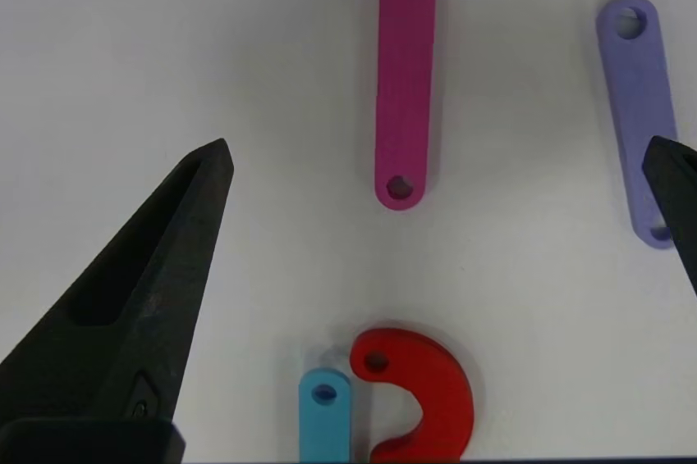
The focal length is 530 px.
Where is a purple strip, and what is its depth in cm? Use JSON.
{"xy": [637, 107], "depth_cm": 17.4}
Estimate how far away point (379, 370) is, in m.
0.201
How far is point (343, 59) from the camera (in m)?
0.181
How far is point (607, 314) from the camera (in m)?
0.199
